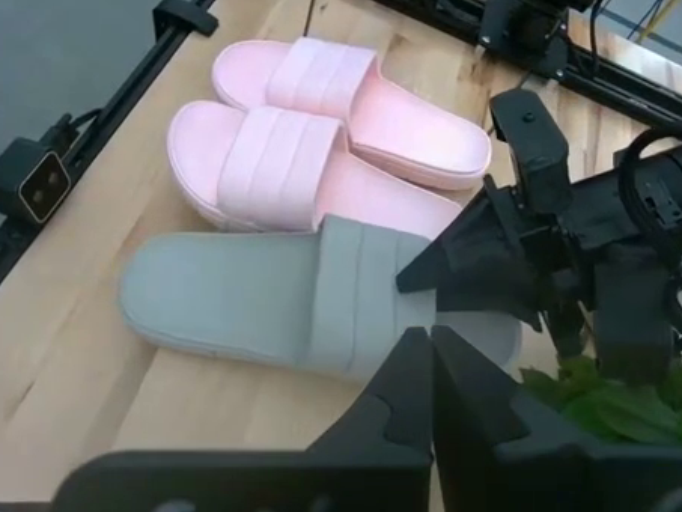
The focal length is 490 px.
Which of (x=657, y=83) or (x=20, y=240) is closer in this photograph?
(x=20, y=240)

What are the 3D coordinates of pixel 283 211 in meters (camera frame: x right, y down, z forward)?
(-0.039, -0.031, 0.344)

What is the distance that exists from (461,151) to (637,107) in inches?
15.04

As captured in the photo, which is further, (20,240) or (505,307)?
(20,240)

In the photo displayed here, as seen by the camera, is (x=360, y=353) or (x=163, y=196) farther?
(x=163, y=196)

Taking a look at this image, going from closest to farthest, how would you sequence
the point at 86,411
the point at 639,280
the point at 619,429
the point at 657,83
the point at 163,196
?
the point at 639,280, the point at 619,429, the point at 86,411, the point at 163,196, the point at 657,83

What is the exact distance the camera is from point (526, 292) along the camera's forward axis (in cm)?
26.5

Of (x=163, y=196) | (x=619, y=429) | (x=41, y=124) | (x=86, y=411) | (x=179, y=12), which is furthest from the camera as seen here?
(x=41, y=124)

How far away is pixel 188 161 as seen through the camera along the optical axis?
36.7 centimetres

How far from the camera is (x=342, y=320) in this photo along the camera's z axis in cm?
29.7

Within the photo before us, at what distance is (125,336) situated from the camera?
1.221 ft

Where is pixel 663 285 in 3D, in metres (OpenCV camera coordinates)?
(0.152, 0.014, 0.216)

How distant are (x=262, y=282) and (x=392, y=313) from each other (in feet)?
0.307

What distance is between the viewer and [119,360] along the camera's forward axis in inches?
14.30

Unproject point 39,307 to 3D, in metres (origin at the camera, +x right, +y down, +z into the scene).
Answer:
(-0.217, 0.038, 0.370)

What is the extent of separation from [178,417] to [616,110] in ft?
2.174

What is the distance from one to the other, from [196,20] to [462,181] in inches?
13.25

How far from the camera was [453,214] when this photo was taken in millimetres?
395

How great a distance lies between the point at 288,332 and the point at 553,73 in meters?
0.521

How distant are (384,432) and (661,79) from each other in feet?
2.849

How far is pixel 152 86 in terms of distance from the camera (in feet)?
1.602

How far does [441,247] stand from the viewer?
0.879 feet

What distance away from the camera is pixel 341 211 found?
36.8cm
